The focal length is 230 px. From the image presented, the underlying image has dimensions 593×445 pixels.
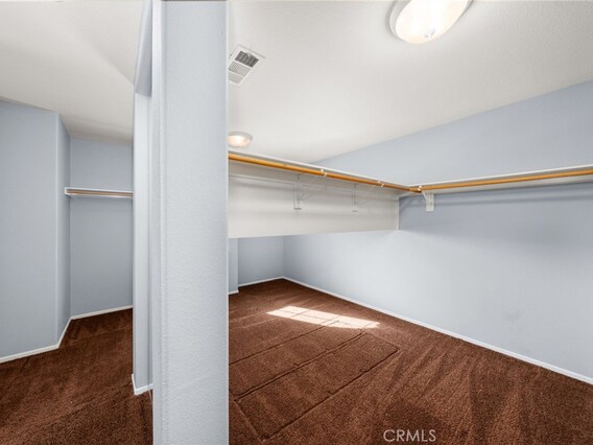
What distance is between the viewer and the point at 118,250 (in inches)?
137

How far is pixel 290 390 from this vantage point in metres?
1.87

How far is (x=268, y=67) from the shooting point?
1798 mm

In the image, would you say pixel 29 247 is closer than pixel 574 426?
No

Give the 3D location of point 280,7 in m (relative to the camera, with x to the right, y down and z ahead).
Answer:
(-0.09, -1.20, 1.30)

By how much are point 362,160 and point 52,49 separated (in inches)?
139

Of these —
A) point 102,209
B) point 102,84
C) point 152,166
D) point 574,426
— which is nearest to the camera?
point 152,166

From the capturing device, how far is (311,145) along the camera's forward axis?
12.2 ft

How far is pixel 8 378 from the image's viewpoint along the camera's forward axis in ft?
6.42

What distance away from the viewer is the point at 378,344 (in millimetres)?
2564

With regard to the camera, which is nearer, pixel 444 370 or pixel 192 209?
pixel 192 209

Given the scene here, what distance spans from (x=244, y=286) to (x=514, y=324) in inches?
159

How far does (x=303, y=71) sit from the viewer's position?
6.11ft

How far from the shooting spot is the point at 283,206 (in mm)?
2113

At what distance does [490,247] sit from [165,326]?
303 centimetres

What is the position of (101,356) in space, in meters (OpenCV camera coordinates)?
(-1.94, 1.33, 2.29)

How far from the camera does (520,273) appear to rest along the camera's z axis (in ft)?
7.61

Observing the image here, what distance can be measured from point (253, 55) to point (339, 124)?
4.94 feet

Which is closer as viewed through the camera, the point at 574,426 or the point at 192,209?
the point at 192,209

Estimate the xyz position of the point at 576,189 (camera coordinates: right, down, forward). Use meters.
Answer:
(2.40, -0.28, 2.06)

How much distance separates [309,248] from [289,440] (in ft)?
11.4

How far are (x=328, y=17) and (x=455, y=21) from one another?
2.46ft

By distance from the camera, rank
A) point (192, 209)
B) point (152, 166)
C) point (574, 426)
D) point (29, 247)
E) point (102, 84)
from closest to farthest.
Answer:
1. point (192, 209)
2. point (152, 166)
3. point (574, 426)
4. point (102, 84)
5. point (29, 247)
